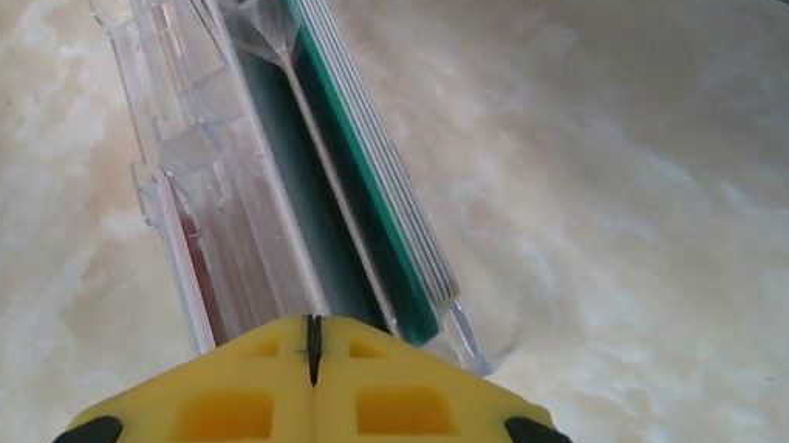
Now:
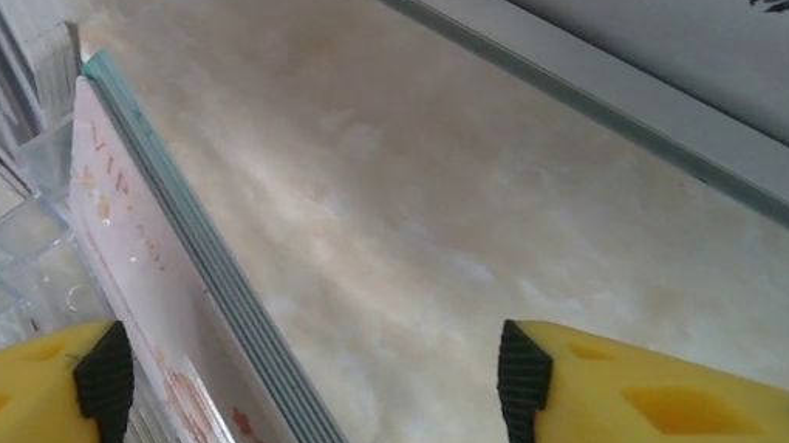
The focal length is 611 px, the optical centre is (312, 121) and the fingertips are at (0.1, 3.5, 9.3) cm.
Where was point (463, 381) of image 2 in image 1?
[649, 275]
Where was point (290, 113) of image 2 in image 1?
[482, 14]
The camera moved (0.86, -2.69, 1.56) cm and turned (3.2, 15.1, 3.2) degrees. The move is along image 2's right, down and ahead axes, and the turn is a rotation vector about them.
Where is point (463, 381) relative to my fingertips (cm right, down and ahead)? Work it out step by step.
In image 1: (649, 275)
Lens distortion: small
With the camera's turn undone = (649, 275) rotated by (-3.2, -15.1, -3.2) degrees = (473, 281)
Shift in y = 281 − 381 = -100 px
Pixels from centre = 281 − 121 = 160 px
Depth = (focal length × move down − pixels from centre × move ahead) / shift = (611 × (-2.69) − 160 × 1.56) / (-100) = (-1643.59 − 249.6) / (-100) = -1893.19 / (-100) = 18.9 cm
Right of the camera = (x − centre x) × depth / focal length = (463 − 312) × 18.9 / 611 = 4.7 cm
Down from the camera = (y − centre y) × depth / focal length = (381 − 121) × 18.9 / 611 = 8.0 cm
From the fingertips = (right, down, depth) − fingertips = (4.7, 8.0, 18.9) − (0.1, 3.5, 9.3) = (4.6, 4.5, 9.6) cm
Would closing now pinch that exact spot? no
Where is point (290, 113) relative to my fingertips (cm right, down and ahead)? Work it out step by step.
In image 1: (482, 14)
Lens distortion: small
With the camera's turn undone = (482, 14) rotated by (-3.2, -15.1, -3.2) degrees = (311, 48)
Shift in y = 48 − 113 = -65 px
Pixels from centre = 48 − 121 = -73 px
Depth = (focal length × move down − pixels from centre × move ahead) / shift = (611 × (-2.69) − (-73) × 1.56) / (-65) = (-1643.59 − (-113.88)) / (-65) = -1529.71 / (-65) = 23.5 cm
Right of the camera = (x − centre x) × depth / focal length = (290 − 312) × 23.5 / 611 = -0.8 cm
Down from the camera = (y − centre y) × depth / focal length = (113 − 121) × 23.5 / 611 = -0.3 cm
From the fingertips = (right, down, depth) − fingertips = (-0.8, -0.3, 23.5) − (0.1, 3.5, 9.3) = (-0.9, -3.8, 14.2) cm
Would closing now pinch that exact spot? no
